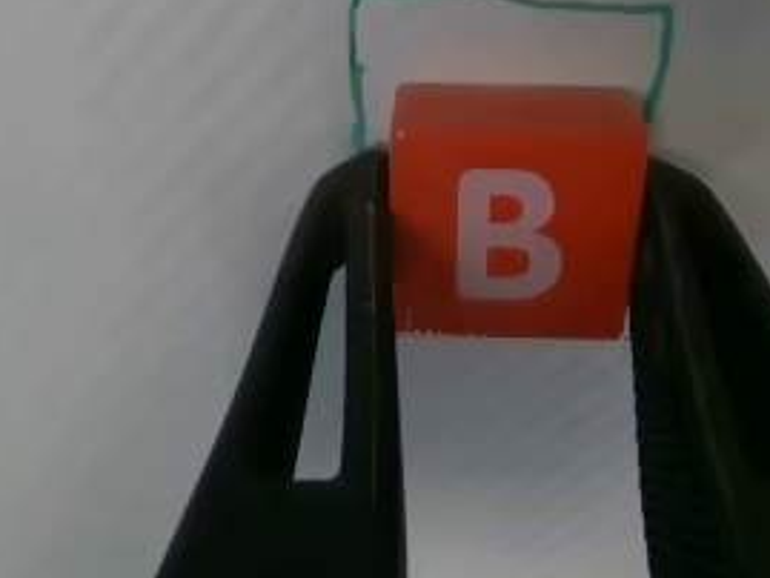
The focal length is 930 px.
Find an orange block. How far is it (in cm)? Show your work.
Location: (513, 155)
Edge pixels: (514, 336), (519, 87)
Span in the image = sqrt((519 - 514)**2 + (336 - 87)**2) = 249 px
True span ~ 3.1 cm
Distance = focal length * true span / span in the image = 930 * 3.1 / 249 = 11.6 cm
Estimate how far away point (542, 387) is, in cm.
14.1
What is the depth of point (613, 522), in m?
0.154
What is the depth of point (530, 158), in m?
0.108
